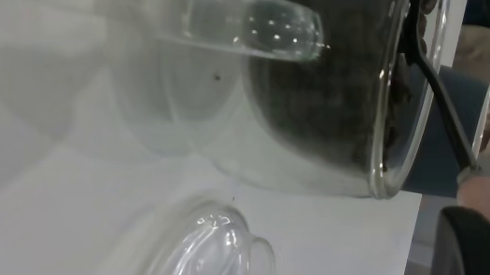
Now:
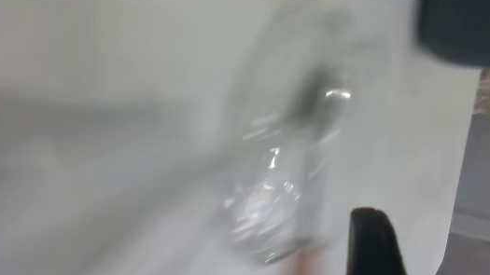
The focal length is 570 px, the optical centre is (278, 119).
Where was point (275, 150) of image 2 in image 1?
out of view
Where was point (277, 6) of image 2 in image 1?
[143, 239]
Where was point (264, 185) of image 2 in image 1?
out of view
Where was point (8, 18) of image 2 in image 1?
out of view
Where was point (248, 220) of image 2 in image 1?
out of view
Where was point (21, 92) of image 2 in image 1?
out of view
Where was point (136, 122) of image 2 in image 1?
out of view
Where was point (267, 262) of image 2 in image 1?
out of view
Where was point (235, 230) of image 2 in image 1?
out of view
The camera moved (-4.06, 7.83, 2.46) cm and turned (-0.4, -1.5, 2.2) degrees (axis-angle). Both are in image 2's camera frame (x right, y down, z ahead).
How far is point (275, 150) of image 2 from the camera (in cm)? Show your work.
Same point in image 1: out of view, so can't triangulate
Estimated depth ≈ 20.4 cm
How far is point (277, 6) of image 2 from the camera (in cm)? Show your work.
Same point in image 1: (143, 239)
Lens distortion: small
Corrected for the turn = (143, 239) rotated by (0.4, 1.5, -2.2) degrees = (163, 239)
Parallax in y = 239 − 6 = 233 px
Pixels from centre = 239 − 119 = 120 px
Depth = (focal length × move down − pixels from centre × move ahead) / parallax = (570 × 7.83 − 120 × 2.46) / 233 = (4463.1 − 295.2) / 233 = 4167.9 / 233 = 17.9 cm
